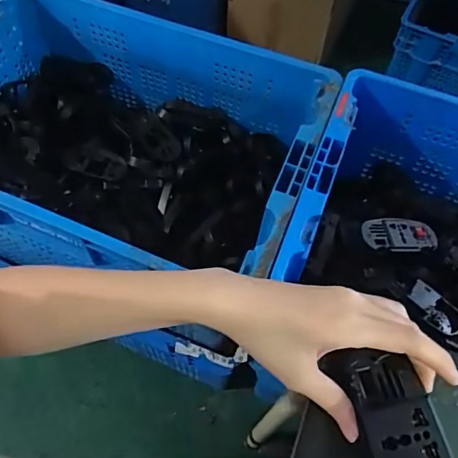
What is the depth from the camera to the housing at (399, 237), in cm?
60.6
